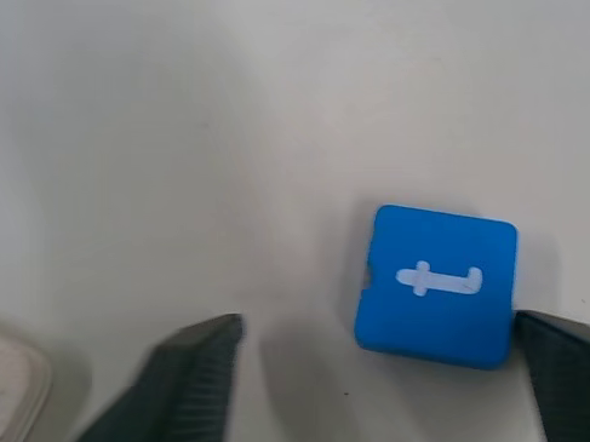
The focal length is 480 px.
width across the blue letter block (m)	0.030
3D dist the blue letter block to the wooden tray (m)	0.097
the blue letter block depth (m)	0.101
